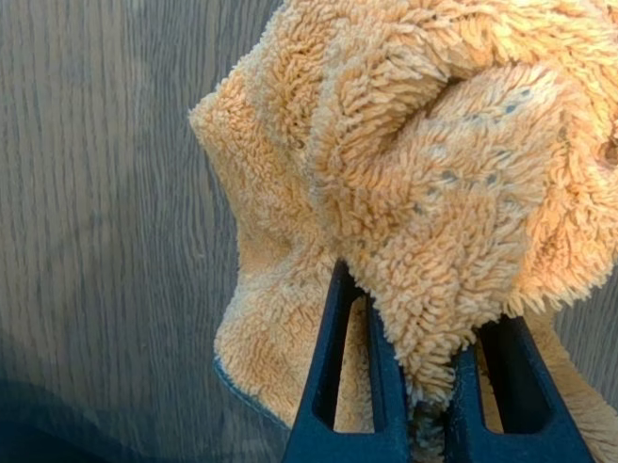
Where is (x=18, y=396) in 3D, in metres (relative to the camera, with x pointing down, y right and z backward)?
(0.136, -0.236, -0.512)

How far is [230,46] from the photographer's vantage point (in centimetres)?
38.4

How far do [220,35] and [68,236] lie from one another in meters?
0.182

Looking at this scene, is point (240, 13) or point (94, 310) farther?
point (94, 310)

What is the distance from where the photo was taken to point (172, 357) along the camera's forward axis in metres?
0.479

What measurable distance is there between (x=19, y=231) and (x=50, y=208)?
0.033m

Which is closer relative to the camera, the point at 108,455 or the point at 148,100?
the point at 148,100

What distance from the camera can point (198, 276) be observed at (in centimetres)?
44.9

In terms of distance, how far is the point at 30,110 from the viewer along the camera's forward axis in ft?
1.367

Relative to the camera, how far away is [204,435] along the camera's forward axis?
1.658 feet

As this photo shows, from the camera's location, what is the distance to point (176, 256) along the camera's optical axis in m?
0.444

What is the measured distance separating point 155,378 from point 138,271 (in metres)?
0.095

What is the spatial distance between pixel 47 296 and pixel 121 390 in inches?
3.68

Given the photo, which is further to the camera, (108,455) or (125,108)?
(108,455)

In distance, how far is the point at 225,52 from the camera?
386 mm

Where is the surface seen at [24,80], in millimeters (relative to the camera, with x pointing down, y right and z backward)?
(-95, -180, -410)

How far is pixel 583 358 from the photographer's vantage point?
1.405ft

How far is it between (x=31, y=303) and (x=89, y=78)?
7.15 inches

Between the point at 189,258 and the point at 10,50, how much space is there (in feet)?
0.561

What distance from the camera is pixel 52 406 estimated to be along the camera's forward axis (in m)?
0.511

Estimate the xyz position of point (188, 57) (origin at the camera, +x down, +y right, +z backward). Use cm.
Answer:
(-10.6, -7.3, -39.0)
